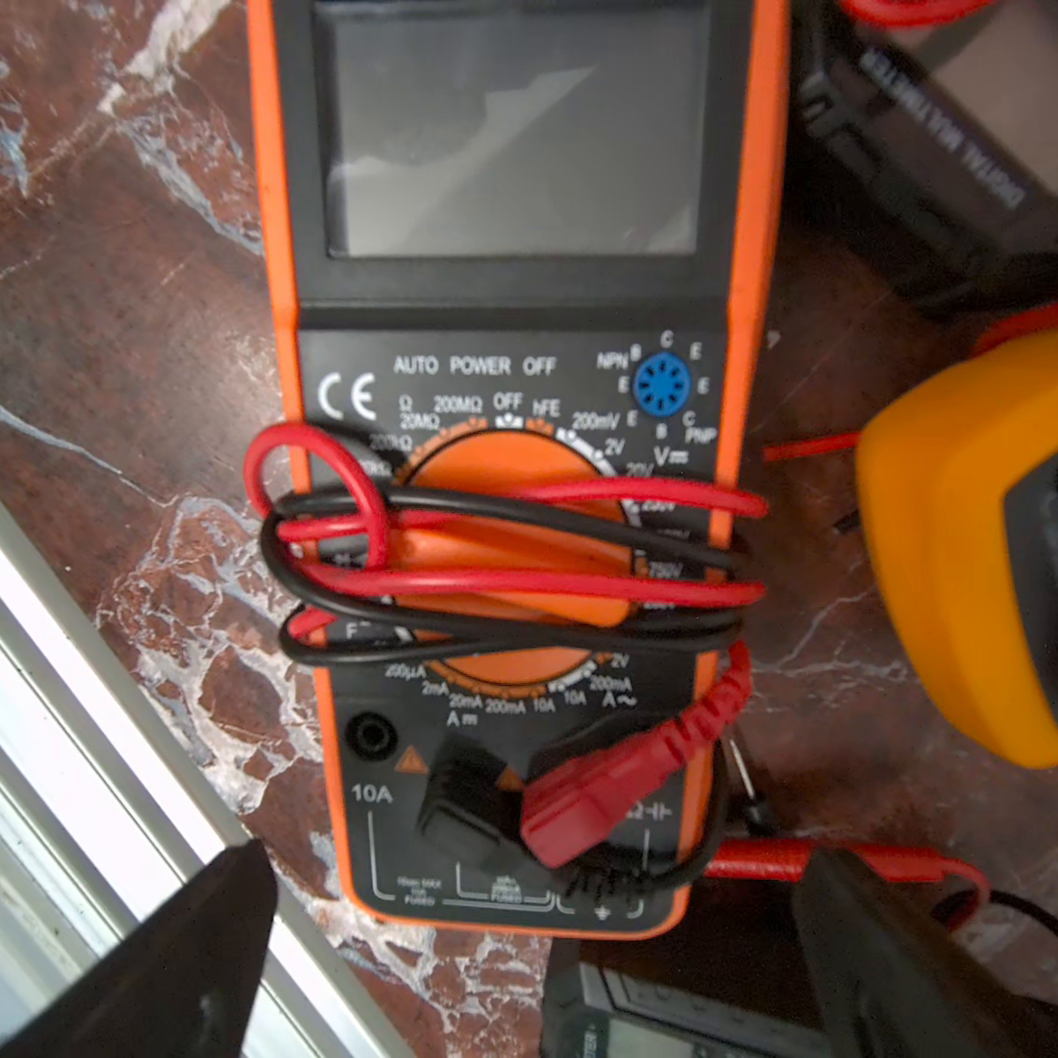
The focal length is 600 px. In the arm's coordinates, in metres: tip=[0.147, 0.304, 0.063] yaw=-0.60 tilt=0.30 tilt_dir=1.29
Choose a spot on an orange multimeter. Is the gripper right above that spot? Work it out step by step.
Orange multimeter: pixel (510, 274)
Where the gripper would land: (538, 843)
Gap right in the image ~ -0.006 m
Gap up in the image ~ 0.087 m
Image right, in the arm's axes = (cos(yaw), sin(yaw)) = (cos(-0.60), sin(-0.60)) = (0.825, -0.565)
Image up, in the arm's axes = (-sin(yaw), cos(yaw)) = (0.565, 0.825)
Move = gap right * image right + gap up * image up = -0.006 * (0.825, -0.565) + 0.087 * (0.565, 0.825) = (0.044, 0.075) m
New position = tip + move = (0.147, 0.304) + (0.044, 0.075) = (0.191, 0.379) m
Length of the move = sqrt(0.044**2 + 0.075**2) = 0.087 m
Lined up (within 0.02 m)? 0.087 >= 0.02, so no
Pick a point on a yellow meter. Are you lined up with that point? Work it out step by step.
Yellow meter: pixel (987, 568)
Where the gripper would land: (538, 843)
Gap right in the image ~ 0.068 m
Gap up in the image ~ 0.046 m
Image right, in the arm's axes = (cos(yaw), sin(yaw)) = (cos(-0.60), sin(-0.60)) = (0.825, -0.565)
Image up, in the arm's axes = (-sin(yaw), cos(yaw)) = (0.565, 0.825)
Move = gap right * image right + gap up * image up = 0.068 * (0.825, -0.565) + 0.046 * (0.565, 0.825) = (0.082, 0.000) m
New position = tip + move = (0.147, 0.304) + (0.082, 0.000) = (0.229, 0.304) m
Length of the move = sqrt(0.082**2 + 0.000**2) = 0.082 m
Lined up (within 0.02 m)? 0.082 >= 0.02, so no
